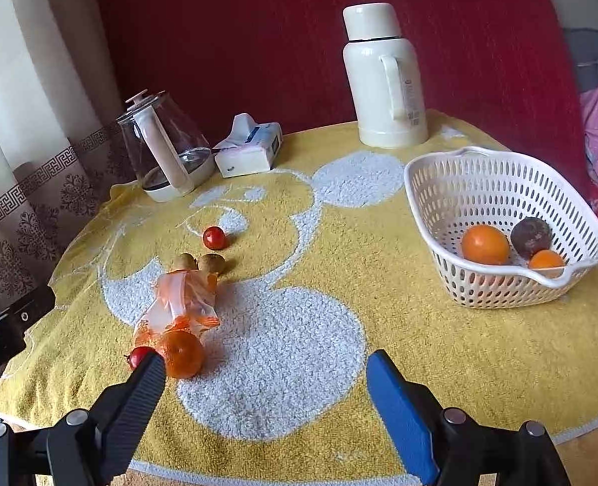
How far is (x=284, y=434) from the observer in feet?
0.558

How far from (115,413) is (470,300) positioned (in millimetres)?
224

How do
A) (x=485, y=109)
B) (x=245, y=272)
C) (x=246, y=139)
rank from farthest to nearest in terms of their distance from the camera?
(x=485, y=109)
(x=246, y=139)
(x=245, y=272)

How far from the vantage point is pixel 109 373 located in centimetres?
23.6

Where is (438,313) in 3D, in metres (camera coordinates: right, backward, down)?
(0.112, -0.221, 0.053)

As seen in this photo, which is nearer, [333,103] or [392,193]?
[392,193]

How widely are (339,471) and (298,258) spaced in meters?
0.209

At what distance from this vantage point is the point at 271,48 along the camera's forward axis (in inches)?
34.22

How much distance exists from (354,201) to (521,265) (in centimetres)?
21.0

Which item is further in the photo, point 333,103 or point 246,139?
point 333,103

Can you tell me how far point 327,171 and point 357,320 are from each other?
26.7cm

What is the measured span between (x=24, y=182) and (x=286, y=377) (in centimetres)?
87.6

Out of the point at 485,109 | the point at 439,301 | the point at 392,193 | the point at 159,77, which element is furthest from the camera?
the point at 159,77

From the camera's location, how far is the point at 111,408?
0.066 m

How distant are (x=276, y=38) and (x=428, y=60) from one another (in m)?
0.496

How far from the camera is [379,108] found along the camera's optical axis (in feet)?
1.465

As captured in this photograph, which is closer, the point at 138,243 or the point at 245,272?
the point at 245,272

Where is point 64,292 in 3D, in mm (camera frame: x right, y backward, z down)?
(-364, -374, 69)

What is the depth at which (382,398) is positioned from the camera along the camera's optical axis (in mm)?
92

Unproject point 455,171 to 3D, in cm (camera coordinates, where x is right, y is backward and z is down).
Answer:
(15.9, -27.7, -7.5)

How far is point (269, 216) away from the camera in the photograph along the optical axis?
1.279 feet

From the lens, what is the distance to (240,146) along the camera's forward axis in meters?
0.499

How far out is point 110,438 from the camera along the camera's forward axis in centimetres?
5.7
